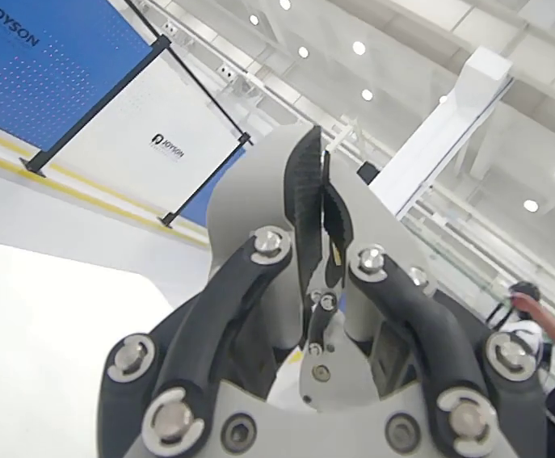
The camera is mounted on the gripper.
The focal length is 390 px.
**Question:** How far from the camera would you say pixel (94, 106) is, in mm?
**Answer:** Depth: 2449 mm.

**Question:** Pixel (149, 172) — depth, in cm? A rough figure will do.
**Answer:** Roughly 320 cm.

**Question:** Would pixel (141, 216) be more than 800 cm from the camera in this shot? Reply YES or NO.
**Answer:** NO

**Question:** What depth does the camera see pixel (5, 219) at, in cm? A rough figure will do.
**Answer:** Around 182 cm.

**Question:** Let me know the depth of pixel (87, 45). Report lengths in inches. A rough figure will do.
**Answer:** Around 84 in.

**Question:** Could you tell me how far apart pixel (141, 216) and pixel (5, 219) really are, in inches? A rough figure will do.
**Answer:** I'd say 59 in.

